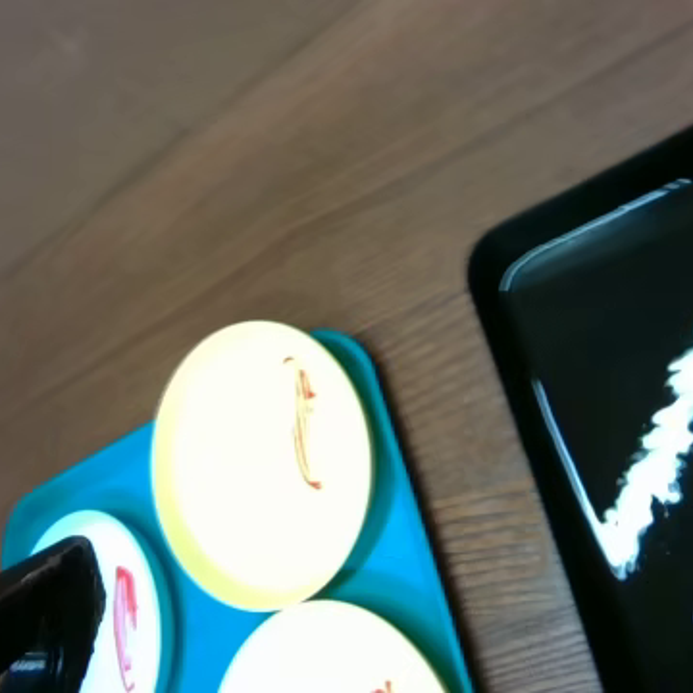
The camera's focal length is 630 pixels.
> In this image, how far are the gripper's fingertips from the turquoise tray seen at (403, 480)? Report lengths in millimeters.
about 276 mm
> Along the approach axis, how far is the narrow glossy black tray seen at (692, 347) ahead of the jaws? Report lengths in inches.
about 8.3 in
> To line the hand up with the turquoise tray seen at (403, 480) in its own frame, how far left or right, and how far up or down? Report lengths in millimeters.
right by 2 mm and down by 154 mm
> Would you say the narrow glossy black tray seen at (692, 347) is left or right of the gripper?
right
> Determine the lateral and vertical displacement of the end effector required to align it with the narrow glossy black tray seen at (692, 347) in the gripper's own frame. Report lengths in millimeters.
right by 146 mm and down by 59 mm
